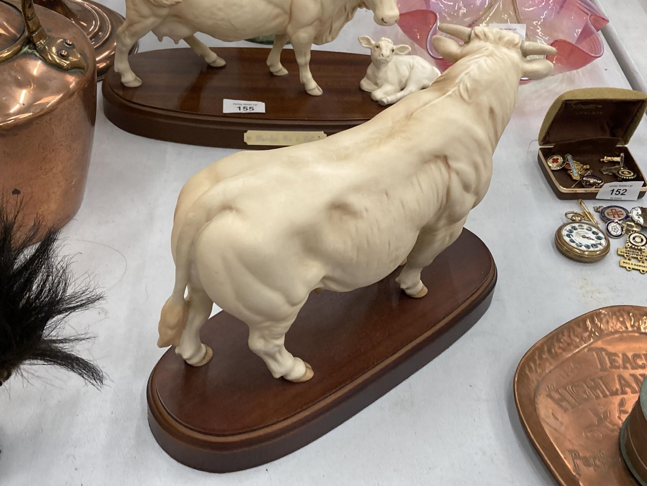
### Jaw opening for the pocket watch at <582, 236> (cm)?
Around 3.8 centimetres, I'd say.

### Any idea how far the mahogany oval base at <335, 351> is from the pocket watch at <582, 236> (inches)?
10.2 inches or so.

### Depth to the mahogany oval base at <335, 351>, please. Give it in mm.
Roughly 577 millimetres.

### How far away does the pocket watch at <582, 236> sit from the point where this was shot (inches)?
Depth: 28.2 inches.

